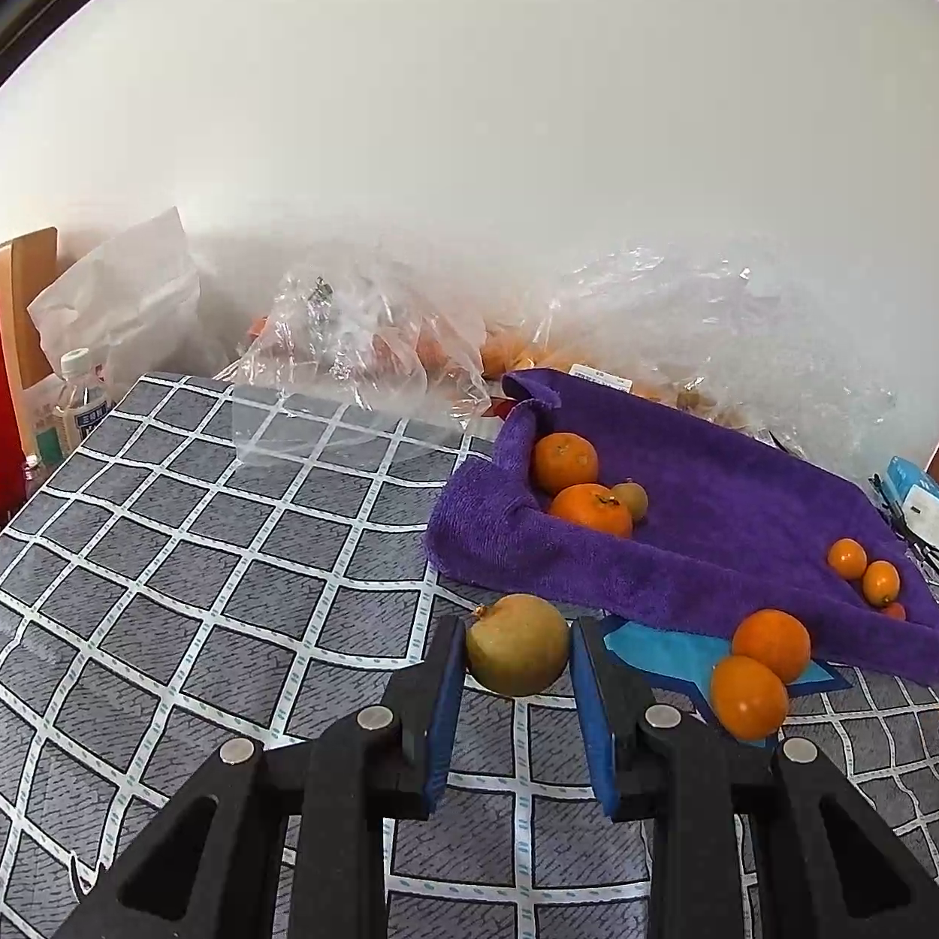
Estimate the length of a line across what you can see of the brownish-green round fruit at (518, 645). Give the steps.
Physical span ≈ 2.6 cm
Edges: (518, 593), (518, 697)
Span in pixels = 697 - 593 = 104 px
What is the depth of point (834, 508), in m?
0.354
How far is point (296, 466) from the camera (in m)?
0.237
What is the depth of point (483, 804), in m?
0.124
